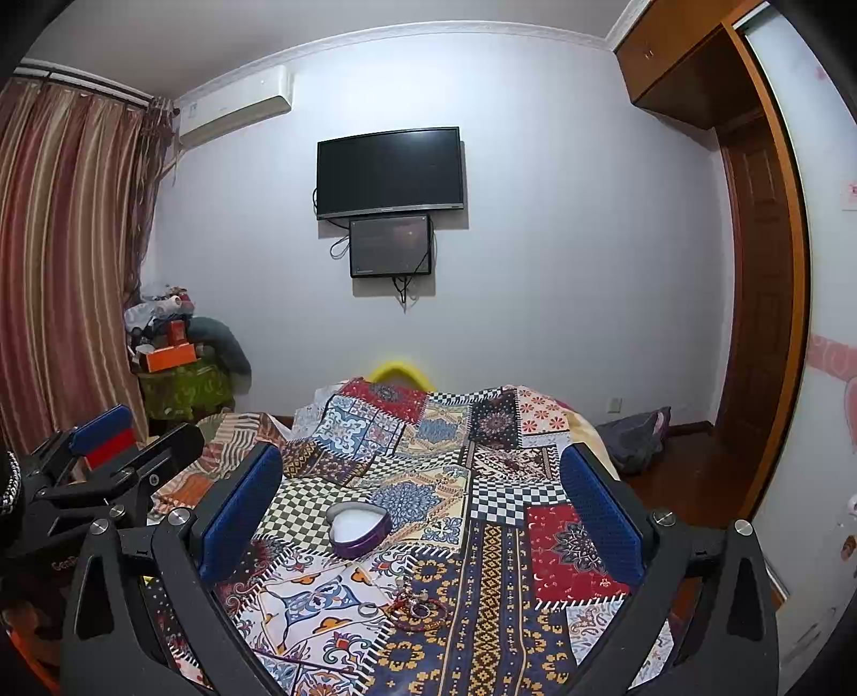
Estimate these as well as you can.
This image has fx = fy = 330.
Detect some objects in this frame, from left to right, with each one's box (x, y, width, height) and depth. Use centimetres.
orange box: [146, 343, 51, 30]; 130.1 cm
patchwork bedspread: [153, 379, 475, 317]; 42.4 cm
white air conditioner: [179, 65, 113, 83]; 127.6 cm
black flat-screen television: [316, 127, 148, 93]; 138.9 cm
small black monitor: [349, 215, 83, 63]; 149.1 cm
yellow chair: [366, 360, 70, 32]; 165.3 cm
beaded bracelet: [385, 578, 64, 54]; 27.4 cm
gray plastic bag: [596, 407, 75, 68]; 133.8 cm

